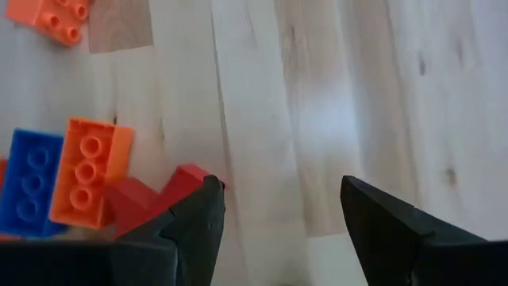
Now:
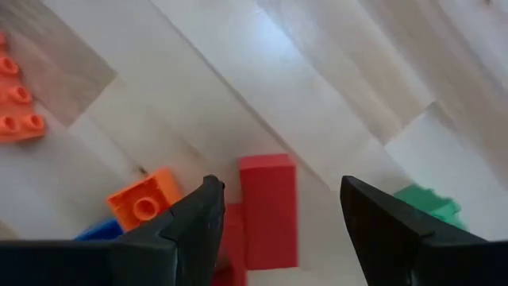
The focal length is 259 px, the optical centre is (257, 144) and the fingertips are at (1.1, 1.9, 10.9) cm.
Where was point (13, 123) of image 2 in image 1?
[56, 23]
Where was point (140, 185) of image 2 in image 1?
[100, 126]
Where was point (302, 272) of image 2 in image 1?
out of view
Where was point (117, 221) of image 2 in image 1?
[63, 139]
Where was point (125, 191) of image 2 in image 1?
[87, 121]
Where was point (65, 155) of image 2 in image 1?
[73, 70]
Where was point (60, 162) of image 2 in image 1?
[65, 73]
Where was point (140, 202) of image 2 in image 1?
[91, 139]
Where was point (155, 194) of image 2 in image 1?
[106, 141]
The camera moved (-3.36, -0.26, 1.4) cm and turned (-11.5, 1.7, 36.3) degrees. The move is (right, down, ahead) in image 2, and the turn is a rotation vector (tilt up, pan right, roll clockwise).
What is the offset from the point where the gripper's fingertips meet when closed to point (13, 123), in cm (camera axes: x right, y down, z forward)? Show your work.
In image 1: (56, 23)
Lens distortion: small
Without the rotation = (56, 23) rotated by (11.5, -1.7, -36.3) degrees = (-23, 120)
Disparity in x = -23 − 13 = -36 px
Pixels from centre = -23 − 257 = -280 px
Depth = (focal length × move right − pixels from centre × move ahead) / disparity = (259 × (-3.36) − (-280) × 1.4) / (-36) = (-870.24 − (-392)) / (-36) = -478.24 / (-36) = 13.3 cm
Right of the camera ≈ -12.7 cm
Down from the camera ≈ -1.1 cm
From the fingertips = (right, down, depth) − fingertips = (-12.7, -1.1, 13.3) − (1.1, 1.9, 10.9) = (-13.8, -3.0, 2.4) cm
If I closed now, would that point be between the fingertips? no
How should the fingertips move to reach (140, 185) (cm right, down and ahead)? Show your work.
In image 1: (100, 126)
Lens distortion: small
Without the rotation = (100, 126) rotated by (11.5, -1.7, -36.3) degrees = (95, 177)
Disparity in x = 95 − 140 = -45 px
Pixels from centre = 95 − 257 = -162 px
Depth = (focal length × move right − pixels from centre × move ahead) / disparity = (259 × (-3.36) − (-162) × 1.4) / (-45) = (-870.24 − (-226.8)) / (-45) = -643.44 / (-45) = 14.3 cm
Right of the camera = (x − centre x) × depth / focal length = (140 − 257) × 14.3 / 259 = -6.5 cm
Down from the camera = (y − centre y) × depth / focal length = (185 − 144) × 14.3 / 259 = 2.3 cm
From the fingertips = (right, down, depth) − fingertips = (-6.5, 2.3, 14.3) − (1.1, 1.9, 10.9) = (-7.6, 0.4, 3.4) cm
If I closed now, would that point be between the fingertips? no
